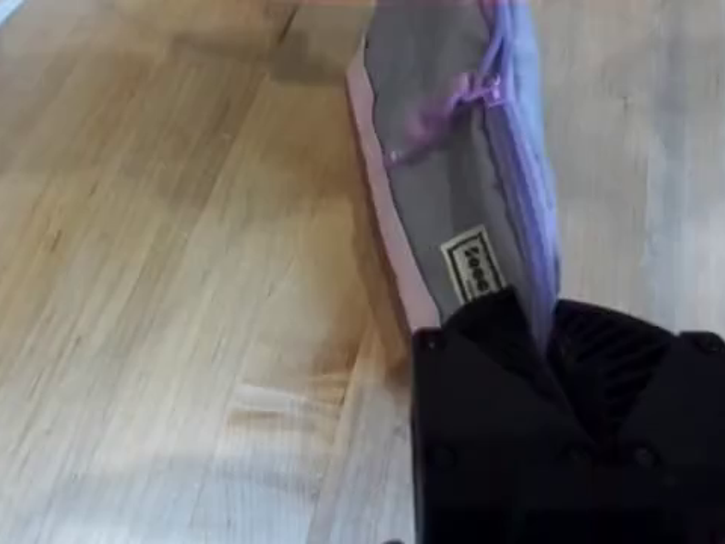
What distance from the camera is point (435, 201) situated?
0.210 m

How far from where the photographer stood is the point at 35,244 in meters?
0.260

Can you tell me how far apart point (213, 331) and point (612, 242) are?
0.701ft

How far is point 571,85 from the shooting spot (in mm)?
337

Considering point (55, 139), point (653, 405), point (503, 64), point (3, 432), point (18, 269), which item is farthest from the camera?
point (55, 139)

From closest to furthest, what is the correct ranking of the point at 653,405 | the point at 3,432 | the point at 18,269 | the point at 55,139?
the point at 653,405 → the point at 3,432 → the point at 18,269 → the point at 55,139

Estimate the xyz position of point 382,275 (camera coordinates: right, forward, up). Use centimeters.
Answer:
(1.0, 27.3, -0.2)

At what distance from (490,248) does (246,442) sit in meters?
0.131

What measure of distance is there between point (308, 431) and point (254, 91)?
0.604 ft

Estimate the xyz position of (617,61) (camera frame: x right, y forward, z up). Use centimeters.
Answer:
(16.6, 34.9, 13.7)

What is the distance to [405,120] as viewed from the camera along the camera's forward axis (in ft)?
0.717

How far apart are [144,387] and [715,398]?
212 millimetres

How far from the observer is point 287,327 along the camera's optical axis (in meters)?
0.257

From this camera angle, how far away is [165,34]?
316 millimetres

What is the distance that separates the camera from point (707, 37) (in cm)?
36.8

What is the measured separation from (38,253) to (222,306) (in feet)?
0.279

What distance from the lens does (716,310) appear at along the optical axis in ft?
0.941

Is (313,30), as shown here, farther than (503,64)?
Yes

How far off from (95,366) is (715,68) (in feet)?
1.346

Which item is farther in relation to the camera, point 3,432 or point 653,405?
point 3,432

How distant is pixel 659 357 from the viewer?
15.1cm

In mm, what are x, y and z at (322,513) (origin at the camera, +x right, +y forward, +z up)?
(-16, 229, -100)
